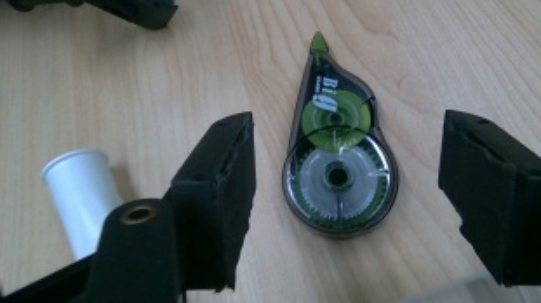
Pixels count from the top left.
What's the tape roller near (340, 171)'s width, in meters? ~0.042 meters.
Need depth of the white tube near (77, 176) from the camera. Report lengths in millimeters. ~158 millimeters.
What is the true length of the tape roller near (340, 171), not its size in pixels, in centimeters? ~7.1 centimeters.
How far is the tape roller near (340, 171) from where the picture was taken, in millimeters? ~159 millimeters.
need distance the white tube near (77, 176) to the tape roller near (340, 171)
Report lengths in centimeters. ~11.0 centimeters.
